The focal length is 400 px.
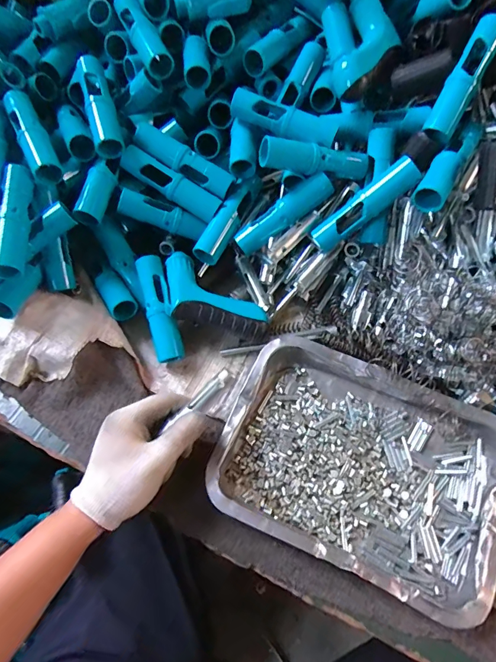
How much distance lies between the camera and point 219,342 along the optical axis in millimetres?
461

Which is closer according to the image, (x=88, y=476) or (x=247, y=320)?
(x=88, y=476)

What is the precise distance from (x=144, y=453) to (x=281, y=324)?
22.0cm

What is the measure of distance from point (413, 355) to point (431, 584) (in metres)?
0.209

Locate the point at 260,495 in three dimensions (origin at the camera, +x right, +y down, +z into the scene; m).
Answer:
(0.011, 0.155, 0.377)

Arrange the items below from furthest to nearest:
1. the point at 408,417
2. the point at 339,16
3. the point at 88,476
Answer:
1. the point at 339,16
2. the point at 408,417
3. the point at 88,476

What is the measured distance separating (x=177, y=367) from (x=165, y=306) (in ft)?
0.234

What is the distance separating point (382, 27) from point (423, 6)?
60mm

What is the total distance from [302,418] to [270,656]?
0.628 m

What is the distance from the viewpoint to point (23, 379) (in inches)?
17.01

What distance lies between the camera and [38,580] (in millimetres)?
307

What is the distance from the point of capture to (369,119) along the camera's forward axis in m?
0.445

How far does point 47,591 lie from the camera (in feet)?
1.033

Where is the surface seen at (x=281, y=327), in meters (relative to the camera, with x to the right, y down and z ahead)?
(0.040, -0.004, 0.473)

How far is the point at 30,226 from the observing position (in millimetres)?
411

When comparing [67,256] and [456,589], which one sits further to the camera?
[67,256]

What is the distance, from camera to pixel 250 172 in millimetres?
464

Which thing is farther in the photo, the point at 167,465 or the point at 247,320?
the point at 247,320

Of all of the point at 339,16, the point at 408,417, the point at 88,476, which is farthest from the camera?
the point at 339,16

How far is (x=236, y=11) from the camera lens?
466 millimetres

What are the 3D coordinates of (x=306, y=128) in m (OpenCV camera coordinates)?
(0.063, -0.216, 0.424)

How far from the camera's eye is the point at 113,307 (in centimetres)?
44.1

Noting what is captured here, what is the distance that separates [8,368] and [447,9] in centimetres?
60.8
